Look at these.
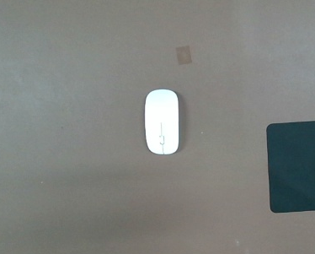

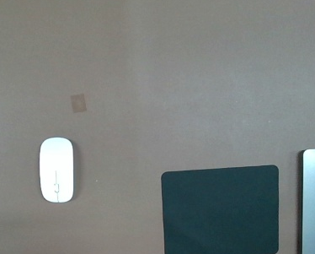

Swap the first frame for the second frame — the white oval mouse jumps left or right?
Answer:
Left.
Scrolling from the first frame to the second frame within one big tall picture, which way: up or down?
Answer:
Up.
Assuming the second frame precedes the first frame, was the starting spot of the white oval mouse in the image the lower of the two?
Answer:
Yes.
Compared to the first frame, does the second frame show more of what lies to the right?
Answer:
Yes.
